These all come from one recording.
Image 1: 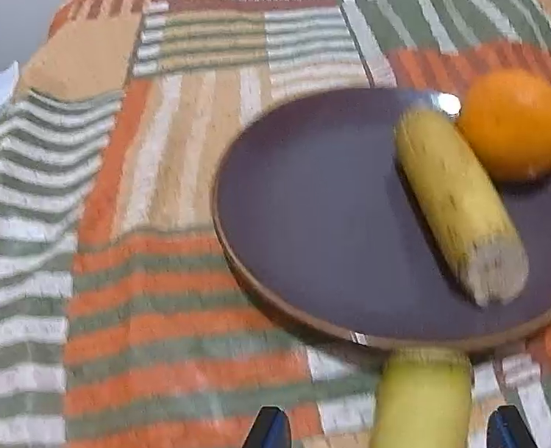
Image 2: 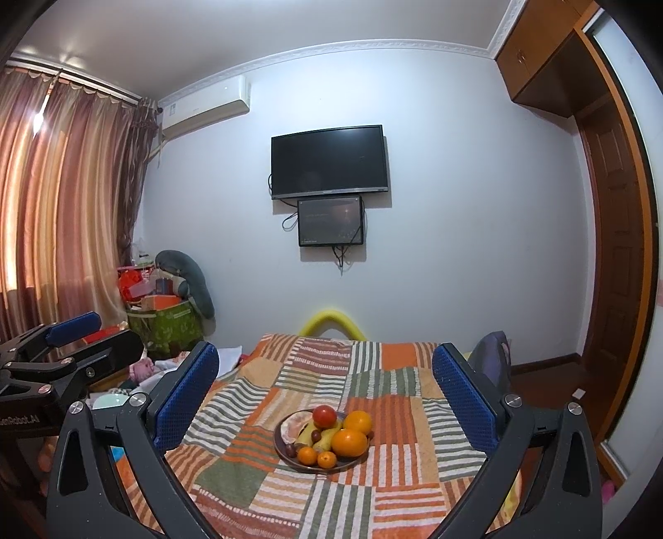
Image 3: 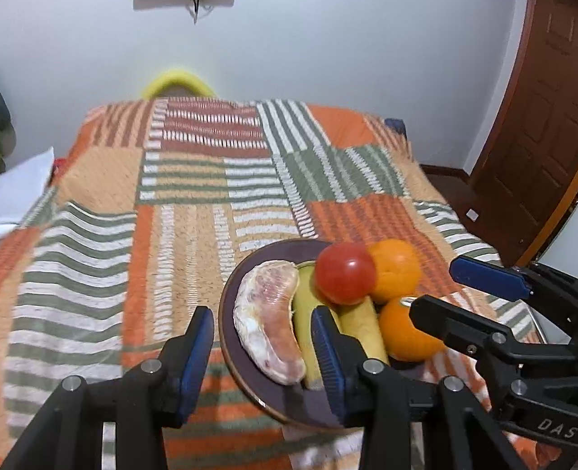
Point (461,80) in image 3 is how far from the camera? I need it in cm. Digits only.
133.1

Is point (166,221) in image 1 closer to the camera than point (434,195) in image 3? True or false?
true

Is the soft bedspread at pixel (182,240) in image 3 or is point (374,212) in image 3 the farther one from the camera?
point (374,212) in image 3

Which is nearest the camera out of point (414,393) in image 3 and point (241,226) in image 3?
point (414,393) in image 3

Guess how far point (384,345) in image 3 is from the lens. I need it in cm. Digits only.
20.3

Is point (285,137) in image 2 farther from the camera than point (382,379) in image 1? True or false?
true

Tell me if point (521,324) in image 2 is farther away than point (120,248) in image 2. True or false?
false

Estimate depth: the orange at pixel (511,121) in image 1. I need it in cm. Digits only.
20.9

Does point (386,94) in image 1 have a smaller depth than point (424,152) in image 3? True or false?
true

